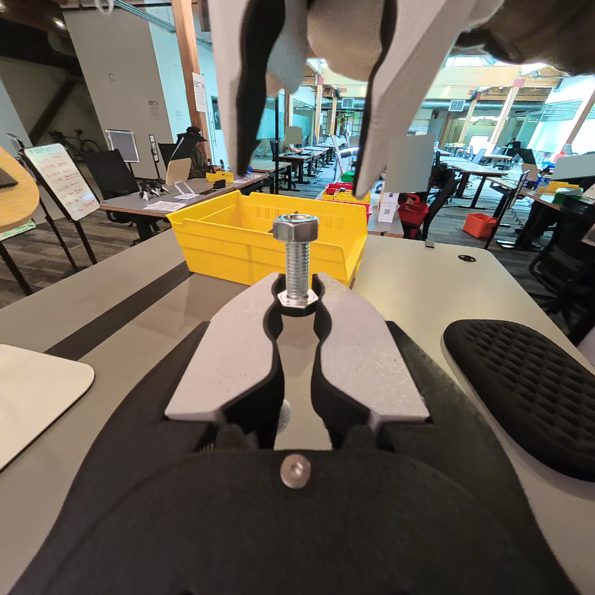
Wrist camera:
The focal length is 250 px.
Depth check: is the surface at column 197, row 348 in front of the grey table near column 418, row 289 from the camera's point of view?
Yes.
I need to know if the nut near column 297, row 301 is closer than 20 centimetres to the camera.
Yes.
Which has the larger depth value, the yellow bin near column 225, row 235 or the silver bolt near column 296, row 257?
The yellow bin.
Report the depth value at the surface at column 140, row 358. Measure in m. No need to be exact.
Roughly 0.28 metres.
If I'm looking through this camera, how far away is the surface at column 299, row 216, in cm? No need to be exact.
Roughly 10 centimetres.
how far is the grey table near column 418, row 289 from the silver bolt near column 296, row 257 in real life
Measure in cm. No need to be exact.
Roughly 39 centimetres.
